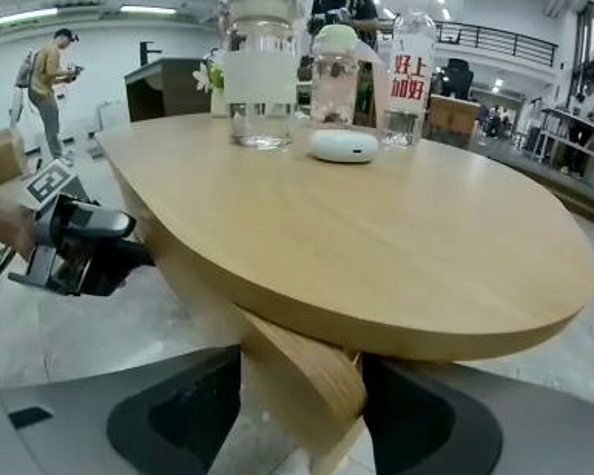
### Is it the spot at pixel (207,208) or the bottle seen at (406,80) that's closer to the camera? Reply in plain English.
Measured from the camera, the closer of the spot at pixel (207,208) and the bottle seen at (406,80) is the spot at pixel (207,208).

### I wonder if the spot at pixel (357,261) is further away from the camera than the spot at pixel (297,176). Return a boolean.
false

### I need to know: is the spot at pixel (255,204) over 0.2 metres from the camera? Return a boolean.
false

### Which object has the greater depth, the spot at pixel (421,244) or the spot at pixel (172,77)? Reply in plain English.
Depth comparison of the spot at pixel (421,244) and the spot at pixel (172,77): the farther is the spot at pixel (172,77).

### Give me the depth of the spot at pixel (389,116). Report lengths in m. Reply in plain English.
In camera coordinates, the spot at pixel (389,116) has a depth of 0.304 metres.

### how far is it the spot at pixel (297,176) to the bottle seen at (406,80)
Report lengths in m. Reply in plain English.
distance from the spot at pixel (297,176) to the bottle seen at (406,80) is roughly 0.257 metres

